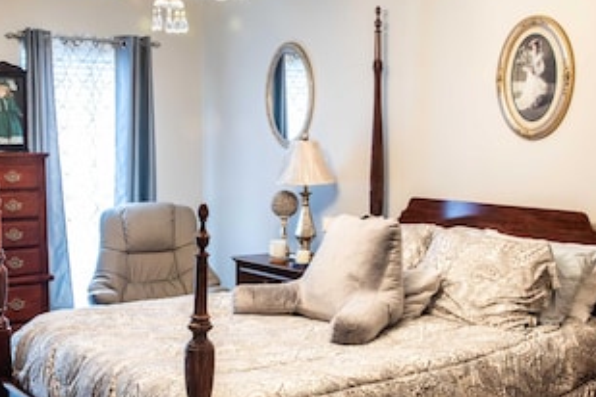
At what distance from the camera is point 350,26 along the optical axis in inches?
191

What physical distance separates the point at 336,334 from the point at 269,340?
0.26 m

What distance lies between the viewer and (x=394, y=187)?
4.64 metres

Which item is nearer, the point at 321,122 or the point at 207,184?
the point at 321,122

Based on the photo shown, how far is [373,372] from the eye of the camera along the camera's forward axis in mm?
2699

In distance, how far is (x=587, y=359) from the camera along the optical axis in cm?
332

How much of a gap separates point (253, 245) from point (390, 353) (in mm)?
2838

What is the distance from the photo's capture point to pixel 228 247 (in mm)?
5937

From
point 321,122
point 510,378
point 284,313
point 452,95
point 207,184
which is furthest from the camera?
point 207,184

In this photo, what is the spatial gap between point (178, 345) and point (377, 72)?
84.5 inches

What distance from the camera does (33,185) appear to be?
4.92 meters

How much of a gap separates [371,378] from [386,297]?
2.30 feet

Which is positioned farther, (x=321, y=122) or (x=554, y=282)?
(x=321, y=122)

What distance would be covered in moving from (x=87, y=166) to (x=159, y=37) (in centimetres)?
104

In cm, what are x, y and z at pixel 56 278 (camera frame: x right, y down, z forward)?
(-157, 52, 533)

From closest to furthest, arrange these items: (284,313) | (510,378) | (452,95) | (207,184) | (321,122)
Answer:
1. (510,378)
2. (284,313)
3. (452,95)
4. (321,122)
5. (207,184)

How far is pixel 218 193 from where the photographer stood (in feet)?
19.6

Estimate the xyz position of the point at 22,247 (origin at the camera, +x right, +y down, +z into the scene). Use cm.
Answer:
(-164, 29, 489)

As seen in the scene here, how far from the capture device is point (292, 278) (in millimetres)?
4450

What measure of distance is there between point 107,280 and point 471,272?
2.02 metres

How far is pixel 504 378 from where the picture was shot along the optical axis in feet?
9.85

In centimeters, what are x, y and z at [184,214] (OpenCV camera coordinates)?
(-67, 10, 488)
